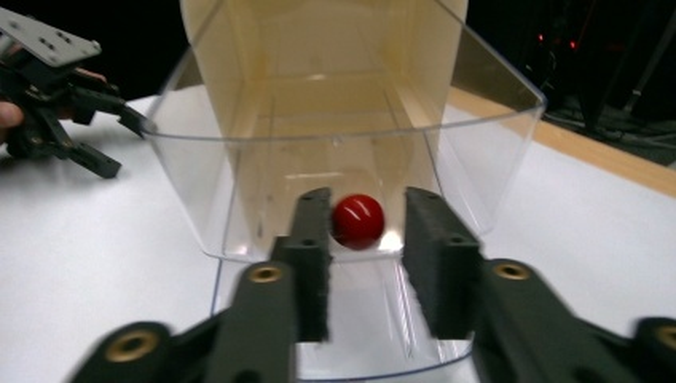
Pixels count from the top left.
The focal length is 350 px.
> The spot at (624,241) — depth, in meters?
It's roughly 0.27 meters from the lens.
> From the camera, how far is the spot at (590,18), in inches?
Around 69 inches.
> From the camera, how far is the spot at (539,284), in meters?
Around 0.06 meters.
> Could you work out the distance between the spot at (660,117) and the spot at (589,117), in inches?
Somewhere around 21 inches.
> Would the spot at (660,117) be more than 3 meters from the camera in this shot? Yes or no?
no
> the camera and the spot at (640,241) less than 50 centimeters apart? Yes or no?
yes
